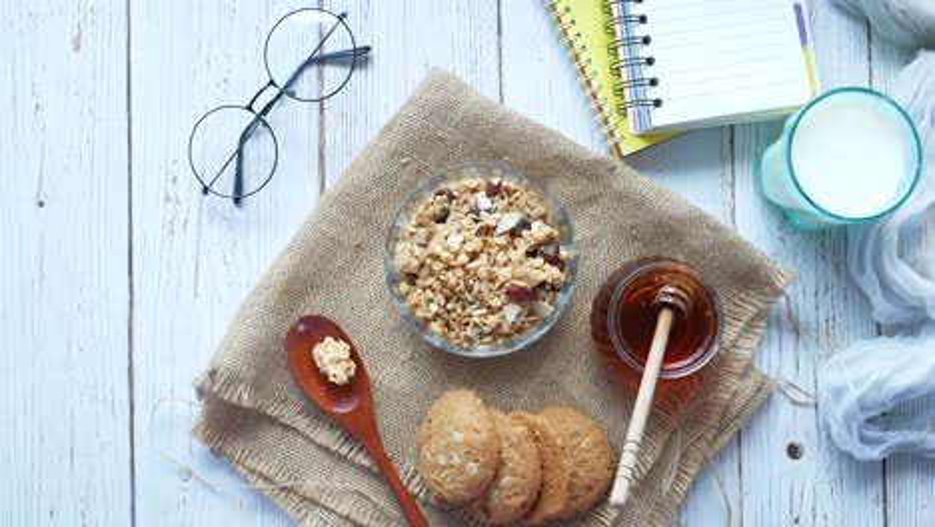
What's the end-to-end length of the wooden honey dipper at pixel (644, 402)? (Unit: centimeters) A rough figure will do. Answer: 14 cm
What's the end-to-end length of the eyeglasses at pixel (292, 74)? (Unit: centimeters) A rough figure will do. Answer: 15 cm
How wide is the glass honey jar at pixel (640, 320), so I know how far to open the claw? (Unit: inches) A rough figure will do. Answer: 3 in
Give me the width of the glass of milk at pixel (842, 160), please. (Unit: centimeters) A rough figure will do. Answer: 8 cm
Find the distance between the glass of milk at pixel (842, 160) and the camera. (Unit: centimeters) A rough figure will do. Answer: 112 cm
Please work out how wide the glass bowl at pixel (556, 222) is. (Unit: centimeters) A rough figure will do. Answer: 12 cm
